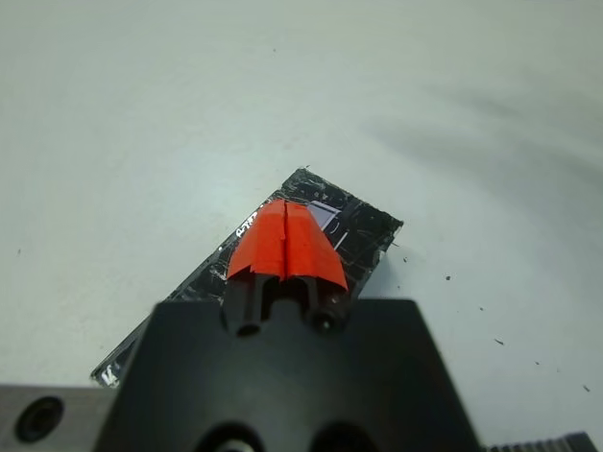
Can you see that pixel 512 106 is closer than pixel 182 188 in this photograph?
No

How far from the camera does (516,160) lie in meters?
0.22

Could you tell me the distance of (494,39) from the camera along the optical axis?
0.32 metres

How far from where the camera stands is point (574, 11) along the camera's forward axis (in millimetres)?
394

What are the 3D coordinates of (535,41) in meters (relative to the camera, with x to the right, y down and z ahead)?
(0.253, -0.199, 0.324)

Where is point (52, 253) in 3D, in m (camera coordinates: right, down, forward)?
(-0.138, 0.015, 0.152)

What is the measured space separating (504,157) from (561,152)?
0.167 ft

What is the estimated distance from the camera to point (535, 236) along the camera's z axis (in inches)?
7.18

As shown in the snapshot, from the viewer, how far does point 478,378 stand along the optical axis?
0.14m

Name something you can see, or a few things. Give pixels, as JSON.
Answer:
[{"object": "glossy black lid", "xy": [366, 236]}]

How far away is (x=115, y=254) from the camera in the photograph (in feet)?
0.51

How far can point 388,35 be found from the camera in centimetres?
29.9

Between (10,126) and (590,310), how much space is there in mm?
388

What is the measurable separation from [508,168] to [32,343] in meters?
0.30

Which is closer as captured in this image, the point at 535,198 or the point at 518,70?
the point at 535,198

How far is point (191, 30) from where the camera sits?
275 millimetres

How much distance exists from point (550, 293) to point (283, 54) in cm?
26.7

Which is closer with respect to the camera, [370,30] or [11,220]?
[11,220]
